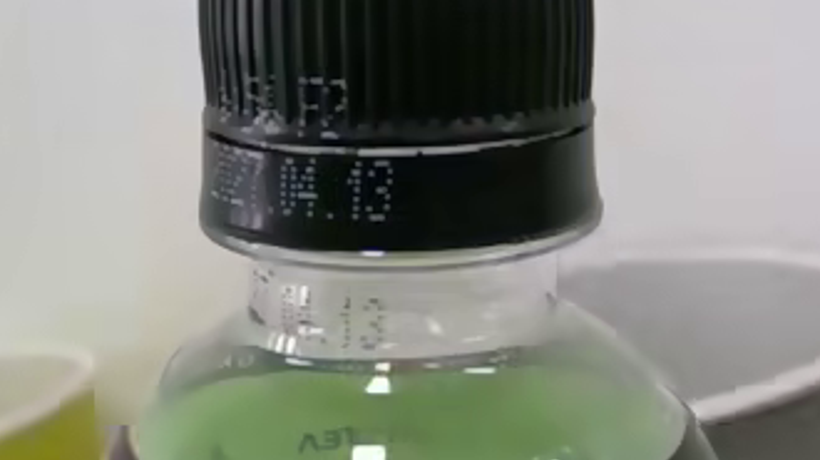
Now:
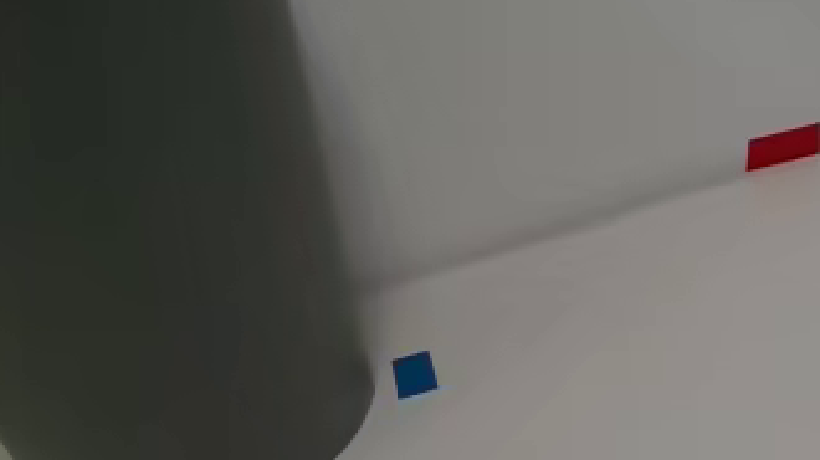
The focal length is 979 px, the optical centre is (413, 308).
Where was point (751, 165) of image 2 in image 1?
out of view
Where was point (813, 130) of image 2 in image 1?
out of view
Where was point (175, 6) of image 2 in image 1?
out of view
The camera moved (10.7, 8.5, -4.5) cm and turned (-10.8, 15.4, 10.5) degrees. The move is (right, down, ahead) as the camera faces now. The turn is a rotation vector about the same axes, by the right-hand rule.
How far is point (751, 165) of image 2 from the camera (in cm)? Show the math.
In image 1: out of view, so can't triangulate
Estimated depth: about 55.8 cm
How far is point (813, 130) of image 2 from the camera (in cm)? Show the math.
In image 1: out of view, so can't triangulate
Estimated depth: about 55.4 cm
